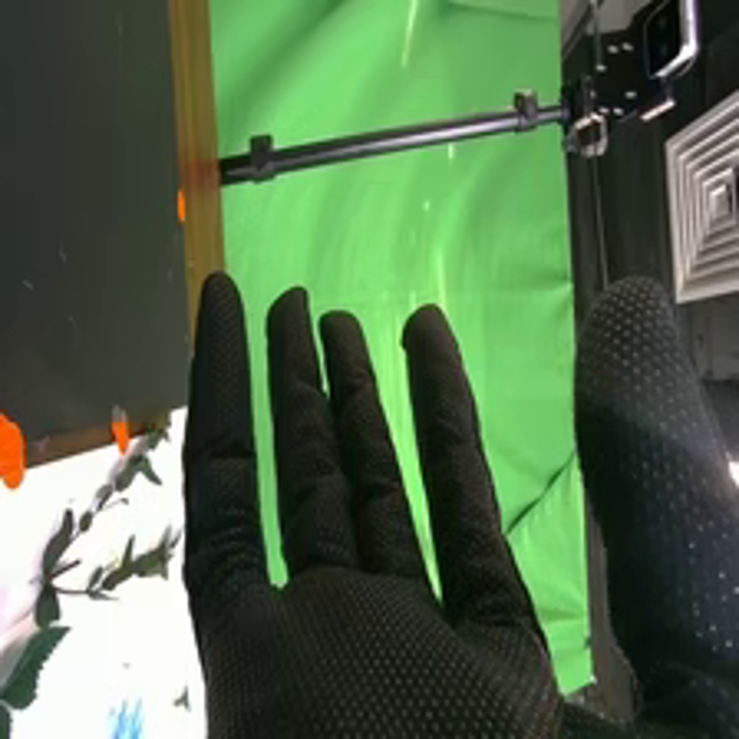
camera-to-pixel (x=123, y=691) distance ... 9.5 inches
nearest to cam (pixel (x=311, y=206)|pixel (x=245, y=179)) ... pixel (x=245, y=179)
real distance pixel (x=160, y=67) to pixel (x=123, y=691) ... 11.7 inches
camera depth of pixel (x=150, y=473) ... 11.3 inches
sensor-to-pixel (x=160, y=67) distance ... 13.6 inches
